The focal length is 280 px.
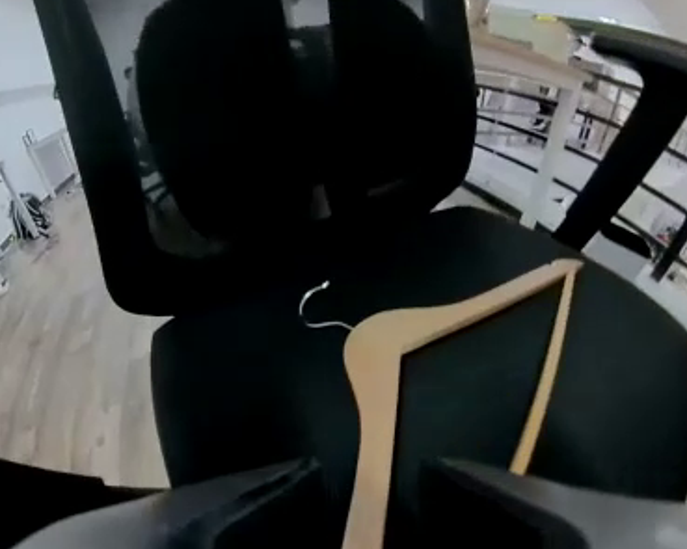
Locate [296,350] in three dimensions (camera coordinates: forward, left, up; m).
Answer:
(0.220, 0.038, -0.061)

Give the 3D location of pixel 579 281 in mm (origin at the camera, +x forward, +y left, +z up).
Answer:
(244, -251, 1)

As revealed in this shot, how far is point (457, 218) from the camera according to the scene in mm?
378

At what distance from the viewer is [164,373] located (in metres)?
0.217

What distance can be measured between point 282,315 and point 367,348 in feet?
0.297

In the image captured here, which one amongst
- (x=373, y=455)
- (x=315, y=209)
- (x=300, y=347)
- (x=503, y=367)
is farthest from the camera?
(x=315, y=209)

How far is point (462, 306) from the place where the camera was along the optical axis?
0.231m

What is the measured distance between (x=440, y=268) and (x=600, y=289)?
7.08 inches

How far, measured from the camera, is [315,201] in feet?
1.020

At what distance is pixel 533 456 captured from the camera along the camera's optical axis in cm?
13.2

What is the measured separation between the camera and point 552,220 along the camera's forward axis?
1160 millimetres

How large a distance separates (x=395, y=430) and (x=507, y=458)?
0.247 feet

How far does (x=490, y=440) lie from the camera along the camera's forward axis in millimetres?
145

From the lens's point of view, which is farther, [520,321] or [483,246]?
[483,246]

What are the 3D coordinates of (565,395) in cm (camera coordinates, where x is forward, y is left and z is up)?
(15.9, -16.4, -8.5)

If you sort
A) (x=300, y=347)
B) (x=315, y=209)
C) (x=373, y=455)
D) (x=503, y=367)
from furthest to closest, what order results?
(x=315, y=209) → (x=300, y=347) → (x=503, y=367) → (x=373, y=455)

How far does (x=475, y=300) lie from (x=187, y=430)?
26.0 cm

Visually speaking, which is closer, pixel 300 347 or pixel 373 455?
pixel 373 455

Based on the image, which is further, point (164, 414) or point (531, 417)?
point (164, 414)

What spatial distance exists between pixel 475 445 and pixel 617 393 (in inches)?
5.23

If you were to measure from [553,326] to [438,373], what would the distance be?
0.395 feet

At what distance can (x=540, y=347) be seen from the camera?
19.2cm

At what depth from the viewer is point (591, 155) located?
967mm
